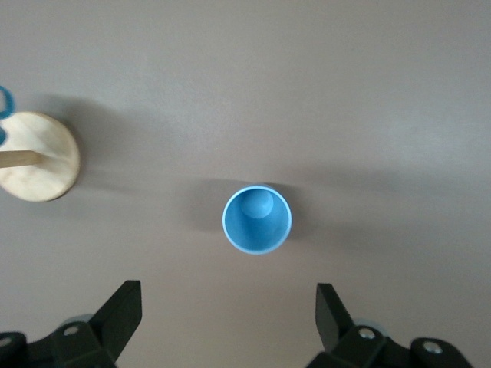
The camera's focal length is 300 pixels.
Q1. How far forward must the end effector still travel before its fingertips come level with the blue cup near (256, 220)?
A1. It's 0.28 m.

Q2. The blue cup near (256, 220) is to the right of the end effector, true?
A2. yep

